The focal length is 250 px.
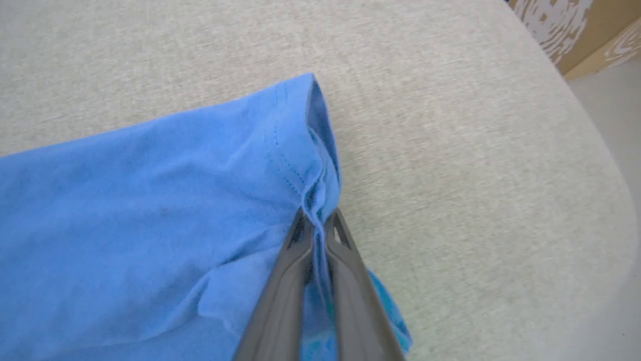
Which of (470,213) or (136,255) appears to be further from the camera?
(470,213)

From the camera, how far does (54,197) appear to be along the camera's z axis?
116mm

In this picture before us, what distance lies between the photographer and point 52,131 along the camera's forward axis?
131mm

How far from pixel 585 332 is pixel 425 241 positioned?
9.9 cm

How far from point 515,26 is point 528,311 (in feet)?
0.643

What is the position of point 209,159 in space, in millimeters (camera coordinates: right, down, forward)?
(-54, -10, 121)

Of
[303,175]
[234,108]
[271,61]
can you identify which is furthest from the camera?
[271,61]

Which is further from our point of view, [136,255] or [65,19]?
[65,19]

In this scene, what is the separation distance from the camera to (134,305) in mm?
107

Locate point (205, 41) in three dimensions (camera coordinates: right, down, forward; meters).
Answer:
(-0.072, -0.087, 0.153)

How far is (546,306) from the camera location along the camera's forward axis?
12.4cm

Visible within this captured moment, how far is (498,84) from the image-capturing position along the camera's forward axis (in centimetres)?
15.9

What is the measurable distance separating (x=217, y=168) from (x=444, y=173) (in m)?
0.122

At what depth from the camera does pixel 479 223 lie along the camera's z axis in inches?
5.25

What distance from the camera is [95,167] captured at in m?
0.119

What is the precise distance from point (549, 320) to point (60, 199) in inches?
10.09

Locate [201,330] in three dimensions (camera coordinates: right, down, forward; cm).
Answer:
(-5.3, 6.7, 10.9)

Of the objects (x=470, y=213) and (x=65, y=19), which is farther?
(x=65, y=19)

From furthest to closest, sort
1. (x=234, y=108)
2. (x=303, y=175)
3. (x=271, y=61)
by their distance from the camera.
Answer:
(x=271, y=61) > (x=234, y=108) > (x=303, y=175)

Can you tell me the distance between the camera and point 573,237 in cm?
13.5

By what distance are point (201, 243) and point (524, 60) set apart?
0.235 metres

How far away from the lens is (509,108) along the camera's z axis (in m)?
0.154

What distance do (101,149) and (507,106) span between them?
0.234 m
